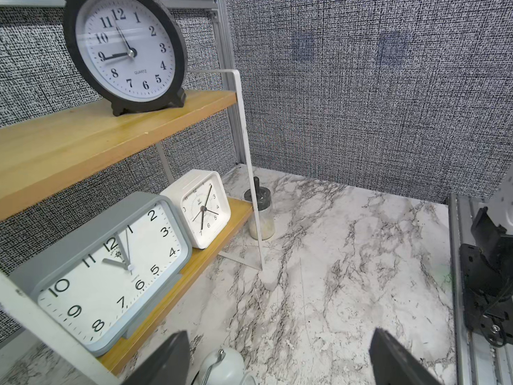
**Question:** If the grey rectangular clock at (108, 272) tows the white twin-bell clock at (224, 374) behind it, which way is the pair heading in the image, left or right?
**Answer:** Left

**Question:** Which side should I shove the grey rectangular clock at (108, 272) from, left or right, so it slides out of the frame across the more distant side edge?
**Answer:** Left

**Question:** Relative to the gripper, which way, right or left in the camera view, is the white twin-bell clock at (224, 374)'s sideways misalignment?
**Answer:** Left

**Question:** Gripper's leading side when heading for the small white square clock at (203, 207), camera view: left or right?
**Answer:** Left

